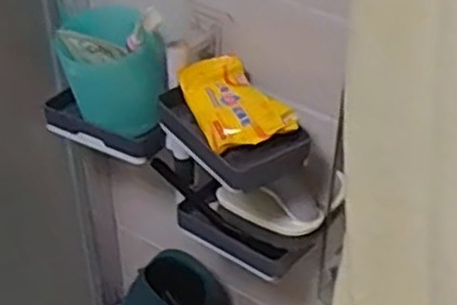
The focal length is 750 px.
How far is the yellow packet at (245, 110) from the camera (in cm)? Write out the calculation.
Endpoints: (213, 57), (257, 144)
Physical span: about 9.1 cm
Span in pixels = sqrt((257 - 213)^2 + (144 - 57)^2) = 97 px
Distance from the camera = focal length * physical span / span in pixels = 750 * 9.1 / 97 = 70.4 cm
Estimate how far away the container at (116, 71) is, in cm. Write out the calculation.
Endpoints: (119, 5), (119, 136)
Physical span: about 13.4 cm
Span in pixels = 136 - 5 = 131 px
Distance from the camera = focal length * physical span / span in pixels = 750 * 13.4 / 131 = 76.7 cm
